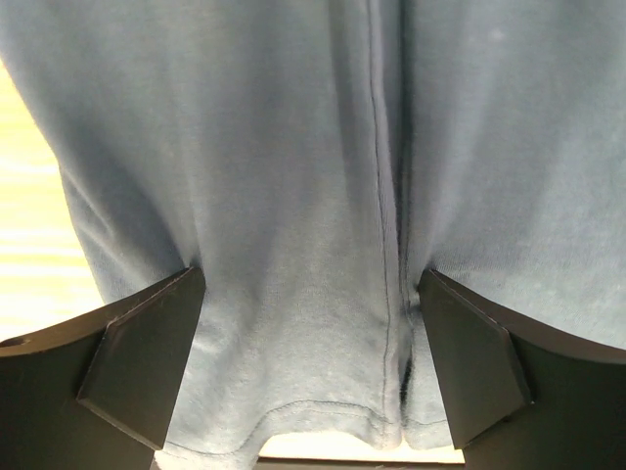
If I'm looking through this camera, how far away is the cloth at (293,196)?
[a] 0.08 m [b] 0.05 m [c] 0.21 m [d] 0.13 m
d
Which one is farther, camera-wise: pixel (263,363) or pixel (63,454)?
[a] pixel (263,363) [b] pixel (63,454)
a
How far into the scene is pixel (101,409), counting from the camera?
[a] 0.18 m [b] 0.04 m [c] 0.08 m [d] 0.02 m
c
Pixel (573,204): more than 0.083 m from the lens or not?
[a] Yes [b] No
a
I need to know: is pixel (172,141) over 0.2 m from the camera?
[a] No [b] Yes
a
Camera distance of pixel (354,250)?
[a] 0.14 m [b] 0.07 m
a
